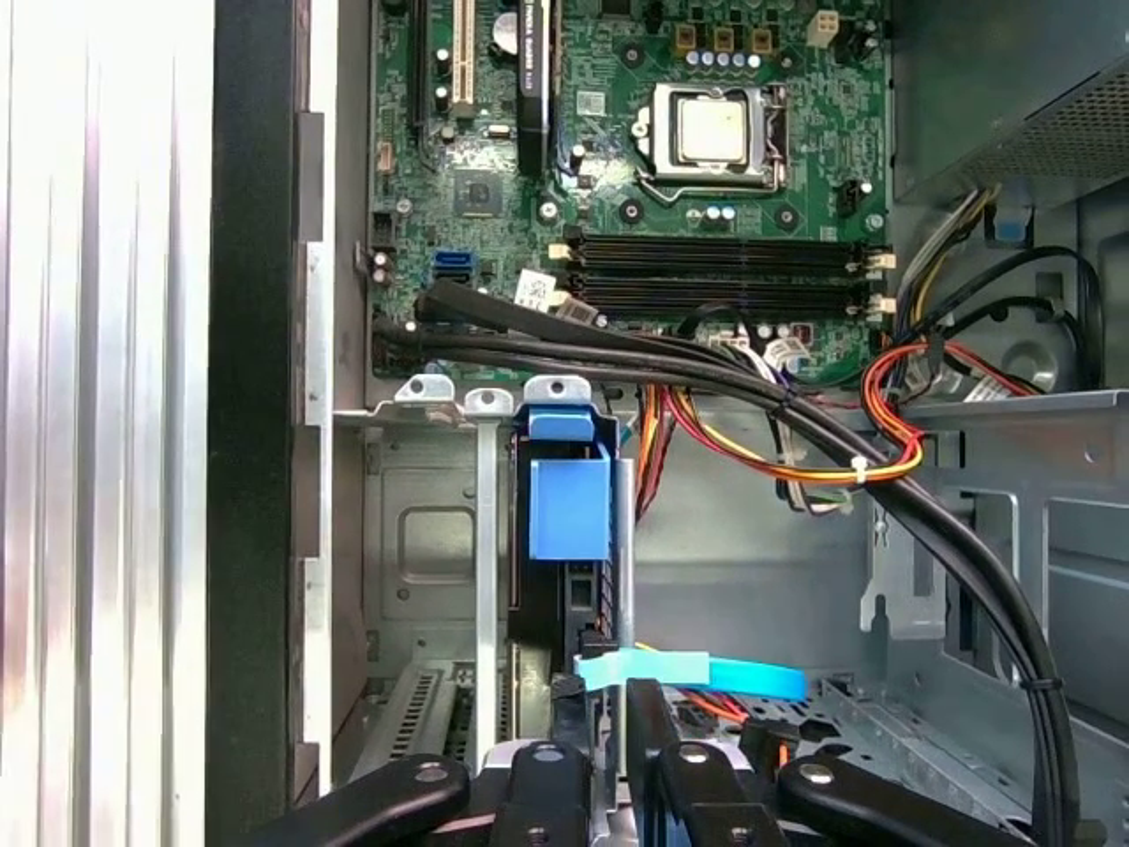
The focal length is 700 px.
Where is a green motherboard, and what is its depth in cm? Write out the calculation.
Pixel: (448, 186)
Edges: (371, 159), (886, 159)
Apparent size = 886 - 371 = 515 px
True size ≈ 24.8 cm
Depth = focal length · true size / apparent size = 700 · 24.8 / 515 = 33.7 cm
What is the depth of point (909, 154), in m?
0.335
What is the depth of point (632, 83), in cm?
33.0
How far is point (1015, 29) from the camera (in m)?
0.262
